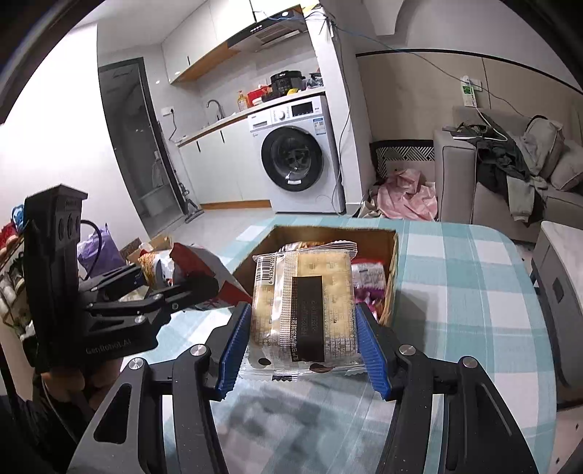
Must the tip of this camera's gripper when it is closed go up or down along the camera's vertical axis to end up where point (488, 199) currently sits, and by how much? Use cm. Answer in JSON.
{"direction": "up", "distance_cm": 33.7}

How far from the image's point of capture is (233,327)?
0.10m

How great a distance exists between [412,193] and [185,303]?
200.4 centimetres

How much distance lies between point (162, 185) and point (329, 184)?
2499mm

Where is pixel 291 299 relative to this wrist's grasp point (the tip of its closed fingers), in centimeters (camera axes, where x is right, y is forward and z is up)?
(-0.7, 0.0, 0.9)

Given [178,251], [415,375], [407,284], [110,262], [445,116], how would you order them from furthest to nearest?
[445,116], [110,262], [407,284], [178,251], [415,375]

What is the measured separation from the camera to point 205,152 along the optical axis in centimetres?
225.9

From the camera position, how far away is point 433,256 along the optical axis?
16.54 inches

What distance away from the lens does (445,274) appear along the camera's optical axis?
1.209 feet

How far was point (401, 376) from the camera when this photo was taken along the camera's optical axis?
0.07m

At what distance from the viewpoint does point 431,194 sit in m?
1.63

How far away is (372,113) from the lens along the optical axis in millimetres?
1789

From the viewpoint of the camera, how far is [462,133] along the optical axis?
0.99m

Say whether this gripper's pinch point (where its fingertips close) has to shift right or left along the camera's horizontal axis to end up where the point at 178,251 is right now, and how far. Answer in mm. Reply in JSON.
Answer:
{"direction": "left", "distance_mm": 77}

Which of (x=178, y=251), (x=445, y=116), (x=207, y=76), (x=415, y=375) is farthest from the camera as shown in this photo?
(x=207, y=76)

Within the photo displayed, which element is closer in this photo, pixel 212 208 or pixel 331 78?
pixel 331 78

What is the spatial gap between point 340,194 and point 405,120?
1.00 m

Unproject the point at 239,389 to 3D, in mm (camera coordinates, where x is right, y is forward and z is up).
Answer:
(-92, 276, -204)

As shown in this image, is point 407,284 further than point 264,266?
Yes

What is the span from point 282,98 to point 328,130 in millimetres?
489

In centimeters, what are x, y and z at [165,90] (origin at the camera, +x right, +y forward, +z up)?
(-180.4, 195.8, 213.9)

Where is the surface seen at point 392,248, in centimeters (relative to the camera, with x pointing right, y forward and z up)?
(14.0, 32.3, 0.5)

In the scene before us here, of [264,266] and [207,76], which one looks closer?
[264,266]

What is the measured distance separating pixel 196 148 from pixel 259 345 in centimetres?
282.1

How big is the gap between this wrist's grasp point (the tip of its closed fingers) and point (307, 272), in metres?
0.03

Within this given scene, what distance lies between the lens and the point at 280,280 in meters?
0.14

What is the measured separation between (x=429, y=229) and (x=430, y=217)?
3.755ft
